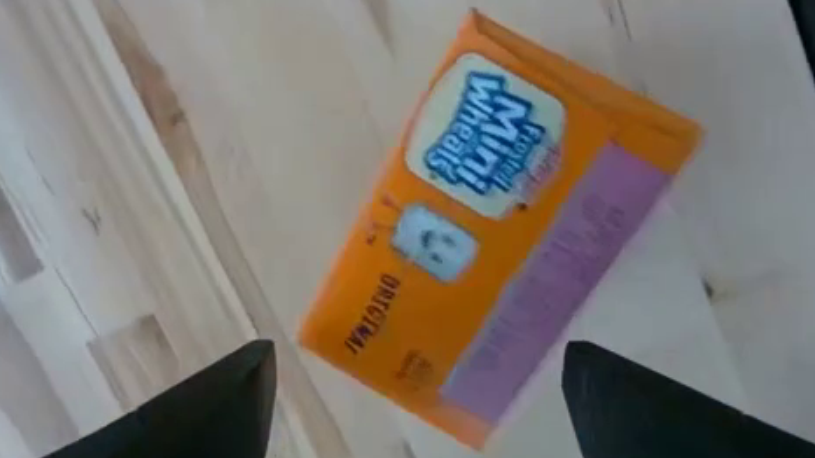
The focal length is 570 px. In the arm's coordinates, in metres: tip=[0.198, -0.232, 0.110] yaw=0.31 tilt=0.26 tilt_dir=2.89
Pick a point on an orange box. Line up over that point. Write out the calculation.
Orange box: pixel (495, 221)
Going straight down, the gripper lands at: (428, 369)
Offset right in the picture ≈ 0.011 m
Offset up in the picture ≈ 0.029 m
Picture right, in the arm's axes = (cos(yaw), sin(yaw)) = (cos(0.31), sin(0.31)) = (0.952, 0.305)
Picture up, in the arm's axes = (-sin(yaw), cos(yaw)) = (-0.305, 0.952)
Move = offset right × picture right + offset up × picture up = 0.011 × (0.952, 0.305) + 0.029 × (-0.305, 0.952) = (0.002, 0.031) m
New position = tip + move = (0.198, -0.232) + (0.002, 0.031) = (0.200, -0.201) m
Distance to move = √(0.002² + 0.031²) = 0.031 m
Lined up to begin with (within 0.02 m)? 0.031 ≥ 0.02, so no
